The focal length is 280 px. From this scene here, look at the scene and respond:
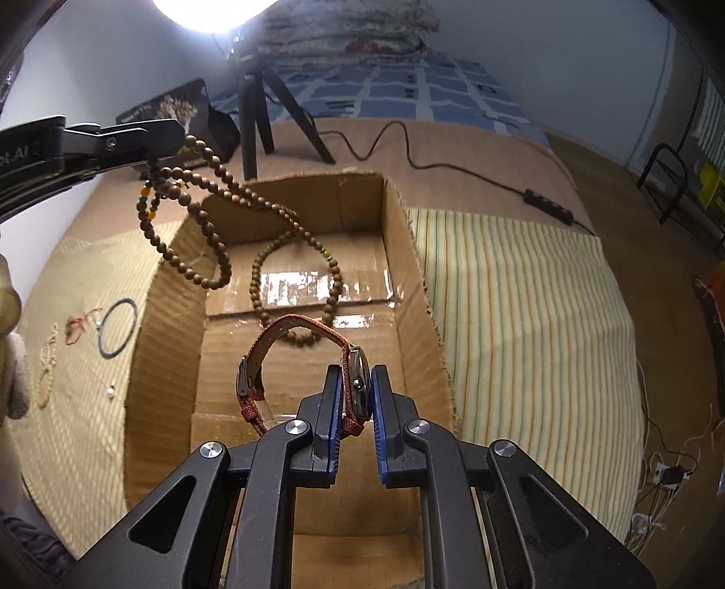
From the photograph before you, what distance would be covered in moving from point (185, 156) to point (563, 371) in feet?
1.799

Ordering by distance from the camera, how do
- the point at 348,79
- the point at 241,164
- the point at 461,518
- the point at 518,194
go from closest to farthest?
1. the point at 461,518
2. the point at 518,194
3. the point at 241,164
4. the point at 348,79

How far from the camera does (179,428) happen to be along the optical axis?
0.493ft

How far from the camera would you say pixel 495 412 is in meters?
0.162

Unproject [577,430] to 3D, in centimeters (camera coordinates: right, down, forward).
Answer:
(16.8, 9.9, 14.5)

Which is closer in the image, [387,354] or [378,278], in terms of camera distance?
[387,354]

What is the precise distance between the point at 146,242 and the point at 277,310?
0.240 metres

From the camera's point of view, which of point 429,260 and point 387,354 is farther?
point 429,260

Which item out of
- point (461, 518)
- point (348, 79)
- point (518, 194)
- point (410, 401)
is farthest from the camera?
point (348, 79)

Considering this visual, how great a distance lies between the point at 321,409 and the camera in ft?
0.279

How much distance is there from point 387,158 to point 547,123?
1.478 m

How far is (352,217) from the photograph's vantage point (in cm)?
23.3

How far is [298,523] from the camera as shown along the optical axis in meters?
0.130

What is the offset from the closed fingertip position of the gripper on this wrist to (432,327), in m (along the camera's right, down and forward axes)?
(0.036, -0.024, 0.005)

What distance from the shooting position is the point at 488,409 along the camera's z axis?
0.164 m

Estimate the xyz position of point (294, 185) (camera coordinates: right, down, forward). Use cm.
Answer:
(-5.0, -9.3, 20.7)

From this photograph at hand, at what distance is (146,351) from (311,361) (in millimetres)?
115

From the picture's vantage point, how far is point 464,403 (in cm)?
16.8

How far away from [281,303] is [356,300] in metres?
0.058

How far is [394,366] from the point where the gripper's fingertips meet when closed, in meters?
0.060

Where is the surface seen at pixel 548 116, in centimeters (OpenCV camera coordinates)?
(104.9, -101.1, 100.3)

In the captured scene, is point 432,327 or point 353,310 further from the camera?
point 353,310

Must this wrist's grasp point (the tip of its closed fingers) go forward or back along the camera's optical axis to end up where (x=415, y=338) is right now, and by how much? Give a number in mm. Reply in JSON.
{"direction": "forward", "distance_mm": 29}

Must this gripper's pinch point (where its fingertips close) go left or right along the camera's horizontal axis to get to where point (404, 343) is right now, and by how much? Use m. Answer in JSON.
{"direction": "right", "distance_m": 0.030}

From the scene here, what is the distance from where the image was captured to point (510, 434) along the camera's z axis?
0.154m

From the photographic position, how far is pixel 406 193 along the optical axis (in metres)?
0.285

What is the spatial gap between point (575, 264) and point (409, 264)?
0.194 metres
